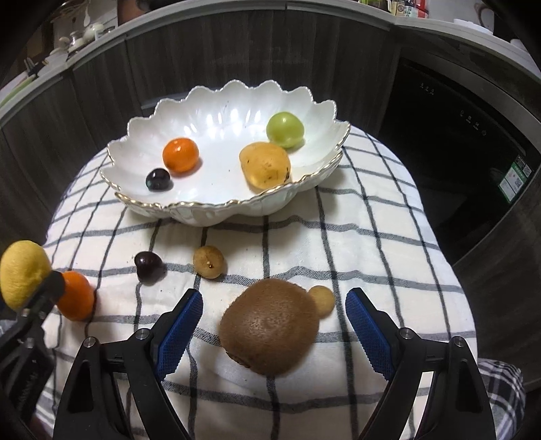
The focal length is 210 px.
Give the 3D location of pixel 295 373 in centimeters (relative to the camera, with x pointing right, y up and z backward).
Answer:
(1.5, -9.9, -12.3)

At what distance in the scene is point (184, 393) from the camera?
10.7 centimetres

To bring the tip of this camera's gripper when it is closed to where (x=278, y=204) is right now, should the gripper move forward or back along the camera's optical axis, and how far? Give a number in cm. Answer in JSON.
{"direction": "forward", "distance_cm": 2.5}

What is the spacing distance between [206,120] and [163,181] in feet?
0.499

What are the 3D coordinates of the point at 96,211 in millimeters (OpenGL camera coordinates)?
(-241, 29, -206)

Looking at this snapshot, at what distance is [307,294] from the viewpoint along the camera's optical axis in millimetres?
124

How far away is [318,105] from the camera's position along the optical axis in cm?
23.8

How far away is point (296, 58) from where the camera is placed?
519 mm

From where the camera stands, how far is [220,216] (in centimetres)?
15.1

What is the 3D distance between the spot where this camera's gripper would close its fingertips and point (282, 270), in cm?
4.3

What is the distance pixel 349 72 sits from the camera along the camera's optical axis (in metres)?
0.540

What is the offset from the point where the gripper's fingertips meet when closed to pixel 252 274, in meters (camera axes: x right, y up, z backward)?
(-0.019, 0.002, -0.041)

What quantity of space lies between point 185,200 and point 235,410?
201 mm

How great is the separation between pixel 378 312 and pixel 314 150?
198 mm

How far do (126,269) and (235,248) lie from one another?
0.113 metres

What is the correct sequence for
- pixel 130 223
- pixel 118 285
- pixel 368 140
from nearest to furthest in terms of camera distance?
pixel 118 285 < pixel 130 223 < pixel 368 140

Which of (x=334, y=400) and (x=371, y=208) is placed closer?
(x=334, y=400)

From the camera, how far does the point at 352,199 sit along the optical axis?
22.0 centimetres

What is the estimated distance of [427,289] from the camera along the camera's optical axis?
15.7cm

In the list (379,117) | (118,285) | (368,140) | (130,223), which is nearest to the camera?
(118,285)

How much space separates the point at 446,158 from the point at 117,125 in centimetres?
122.8

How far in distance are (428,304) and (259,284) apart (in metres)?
0.160

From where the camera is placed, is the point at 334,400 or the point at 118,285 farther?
the point at 118,285

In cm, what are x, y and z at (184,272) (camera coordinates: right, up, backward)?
(-7.7, -3.5, -16.7)

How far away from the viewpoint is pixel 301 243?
0.187 metres

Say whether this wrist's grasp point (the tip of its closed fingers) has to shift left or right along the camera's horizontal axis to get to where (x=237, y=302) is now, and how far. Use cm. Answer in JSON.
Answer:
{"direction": "left", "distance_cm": 2.3}

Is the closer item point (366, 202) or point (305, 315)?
point (305, 315)
